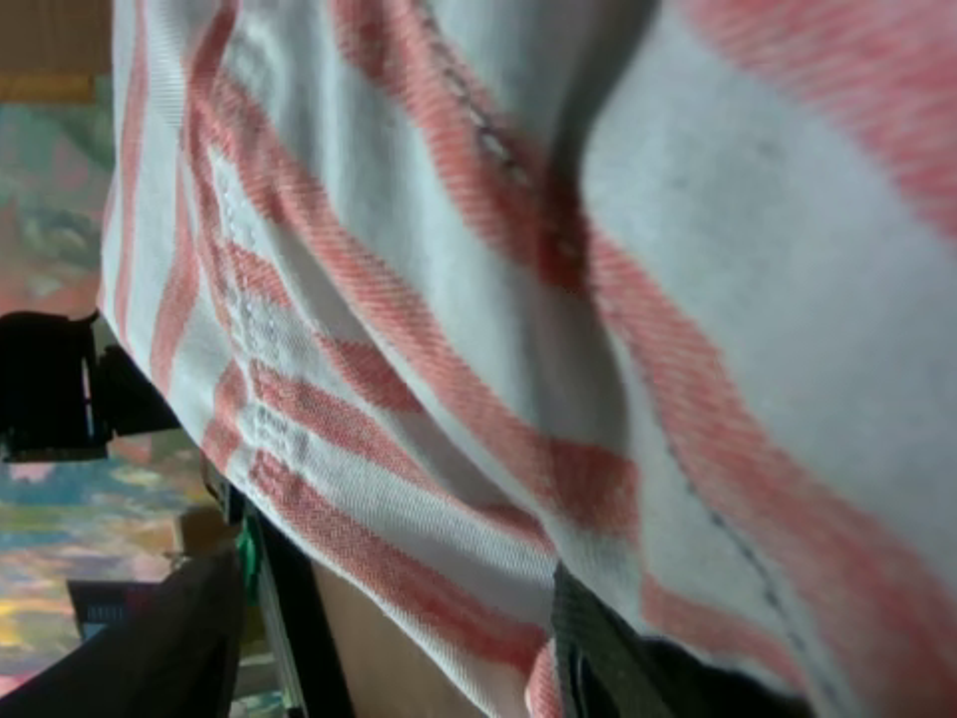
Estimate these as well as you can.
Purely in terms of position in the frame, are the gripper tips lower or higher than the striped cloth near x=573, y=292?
Lower.
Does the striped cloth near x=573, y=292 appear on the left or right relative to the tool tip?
Right.
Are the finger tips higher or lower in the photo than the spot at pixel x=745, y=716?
Higher.
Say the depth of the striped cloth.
7.1 cm.
